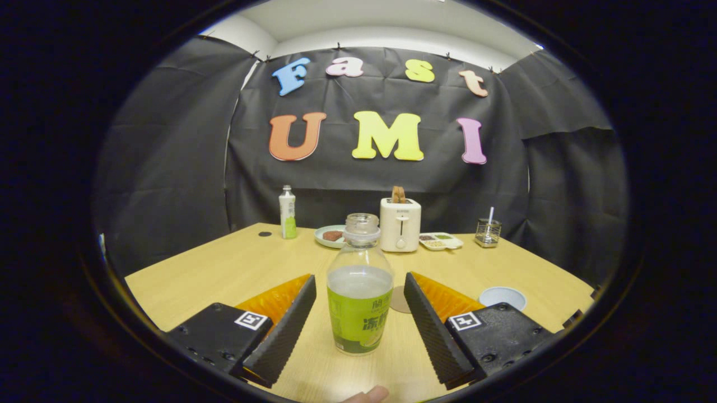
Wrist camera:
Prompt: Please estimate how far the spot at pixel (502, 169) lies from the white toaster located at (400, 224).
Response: 31.7 inches

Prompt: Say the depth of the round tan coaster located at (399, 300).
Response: 11.2 inches

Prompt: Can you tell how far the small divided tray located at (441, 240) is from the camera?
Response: 24.1 inches

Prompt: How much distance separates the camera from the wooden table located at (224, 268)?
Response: 12.0 inches

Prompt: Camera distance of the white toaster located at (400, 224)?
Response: 20.5 inches

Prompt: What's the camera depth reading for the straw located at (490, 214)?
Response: 23.5 inches

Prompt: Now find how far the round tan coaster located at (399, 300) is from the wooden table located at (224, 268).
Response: 15.7 inches

